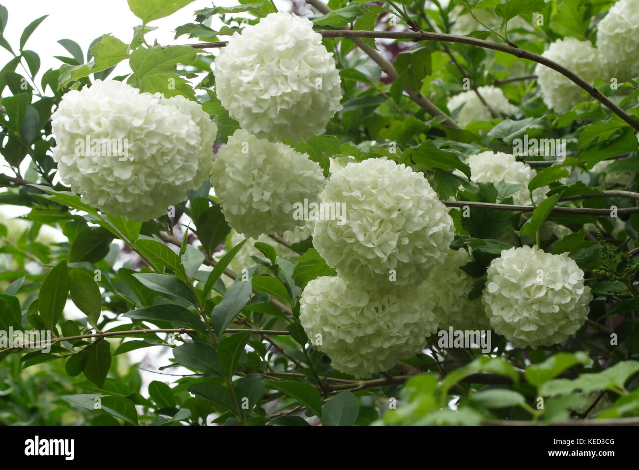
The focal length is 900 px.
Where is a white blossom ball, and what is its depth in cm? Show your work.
Position in the image: (131, 148)
Edge pixels: (53, 133), (210, 163)
Size in pixels = √((210 − 53)² + (163 − 133)²) = 160 px
Actual size ≈ 11.2 cm
Distance from the camera = focal length × actual size ÷ size in pixels = 900 × 11.2 ÷ 160 = 63.0 cm
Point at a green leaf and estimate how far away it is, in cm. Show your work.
Position in the image: (168, 316)
Edge pixels: (125, 313), (203, 323)
Size in pixels = √((203 − 125)² + (323 − 313)²) = 79 px
Actual size ≈ 6.1 cm
Distance from the camera = focal length × actual size ÷ size in pixels = 900 × 6.1 ÷ 79 = 69.5 cm
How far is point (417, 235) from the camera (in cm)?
66.0
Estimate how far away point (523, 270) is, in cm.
70.0
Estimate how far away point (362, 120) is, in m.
0.96
